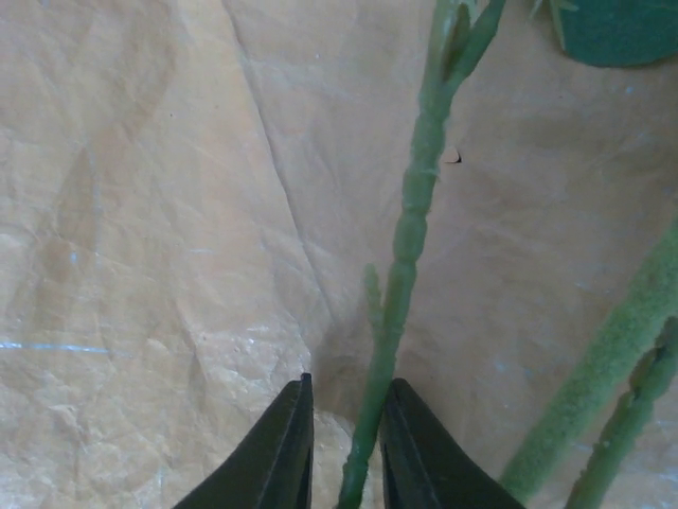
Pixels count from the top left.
the depth at the surface at (x=565, y=99)? -> Roughly 8.8 cm.
the depth at the surface at (x=282, y=300)? -> Roughly 10.0 cm.
the depth at the surface at (x=446, y=340)? -> Roughly 9.3 cm.
